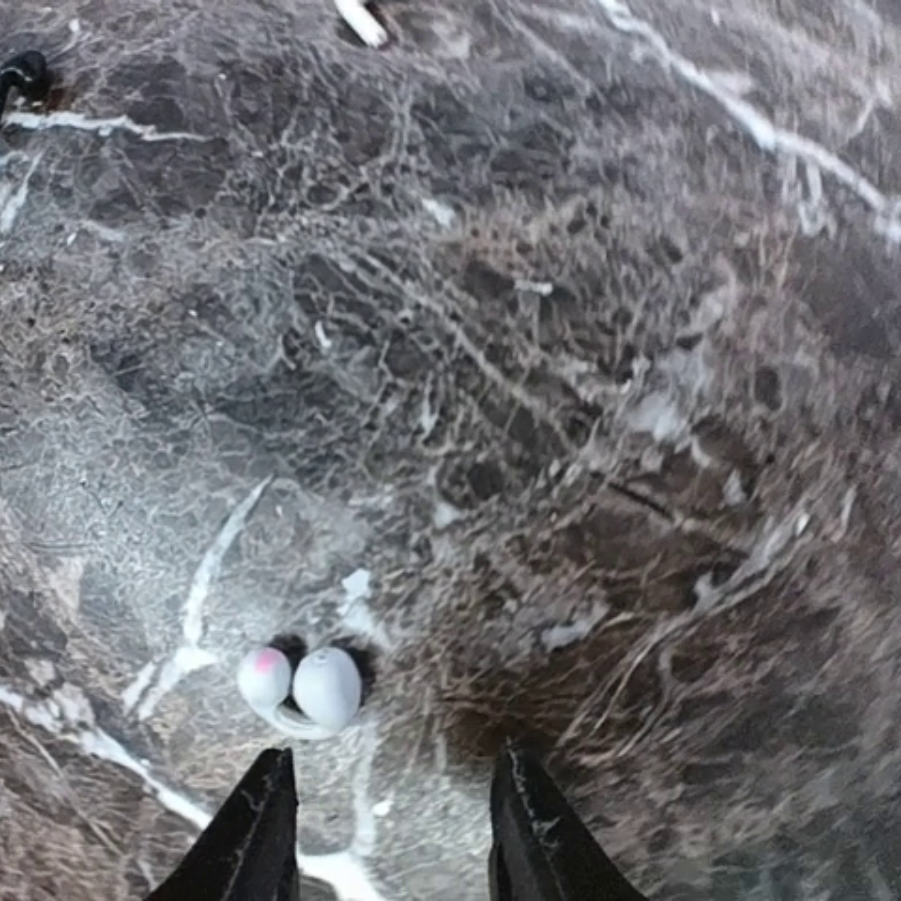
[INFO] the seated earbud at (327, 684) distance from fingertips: 3.7cm.
